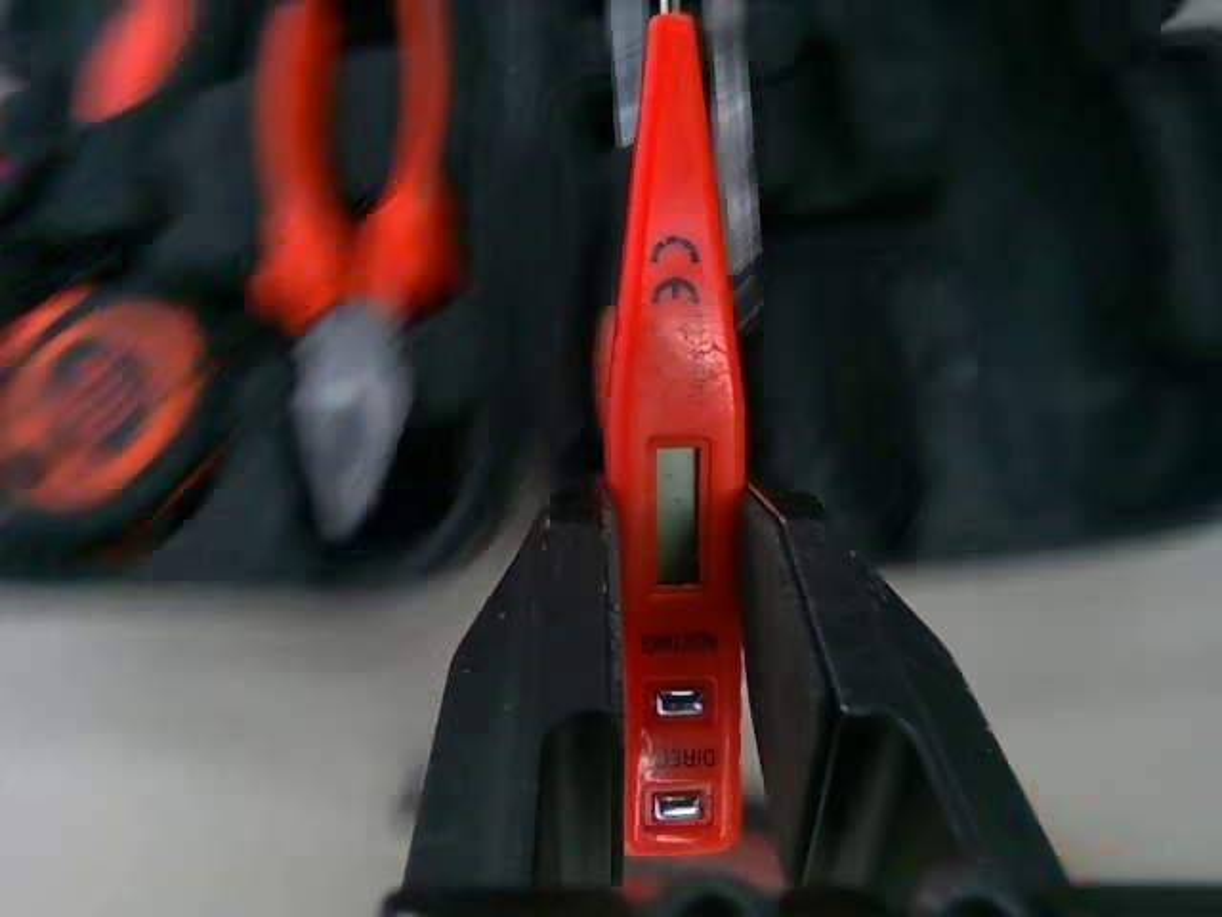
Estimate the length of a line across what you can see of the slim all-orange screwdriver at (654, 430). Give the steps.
True size ≈ 1.7 cm
Edge pixels: (604, 432), (745, 428)
Size in pixels = √((745 - 604)² + (432 - 428)²) = 141 px
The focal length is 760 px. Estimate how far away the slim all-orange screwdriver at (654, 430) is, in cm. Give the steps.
Depth = focal length × true size / size in pixels = 760 × 1.7 / 141 = 9.2 cm
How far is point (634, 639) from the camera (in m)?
0.09
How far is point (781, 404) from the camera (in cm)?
15.6
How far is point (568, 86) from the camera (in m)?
0.17
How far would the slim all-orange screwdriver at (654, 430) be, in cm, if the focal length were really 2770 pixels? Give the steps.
Depth = focal length × true size / size in pixels = 2770 × 1.7 / 141 = 33.4 cm
